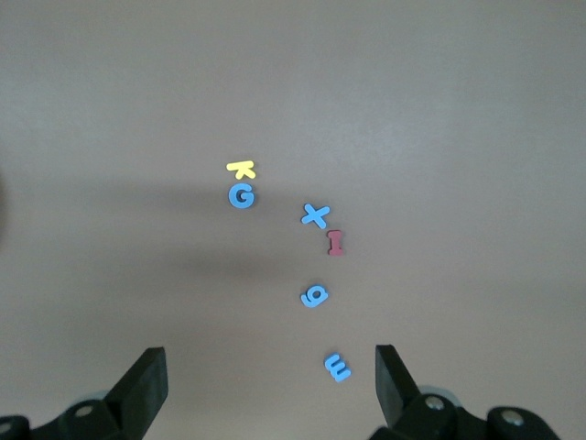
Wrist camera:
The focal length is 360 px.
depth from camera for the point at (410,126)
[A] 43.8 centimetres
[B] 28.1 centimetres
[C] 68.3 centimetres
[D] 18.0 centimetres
[A] 43.8 centimetres
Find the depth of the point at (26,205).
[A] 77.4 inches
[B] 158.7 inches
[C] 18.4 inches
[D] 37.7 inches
[C] 18.4 inches
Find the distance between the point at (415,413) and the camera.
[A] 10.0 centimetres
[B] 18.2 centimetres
[A] 10.0 centimetres
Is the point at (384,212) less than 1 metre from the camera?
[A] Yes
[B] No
[A] Yes
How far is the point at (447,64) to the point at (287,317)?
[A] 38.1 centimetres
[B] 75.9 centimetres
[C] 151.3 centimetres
[A] 38.1 centimetres
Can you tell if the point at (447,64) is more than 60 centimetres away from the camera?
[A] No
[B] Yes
[A] No
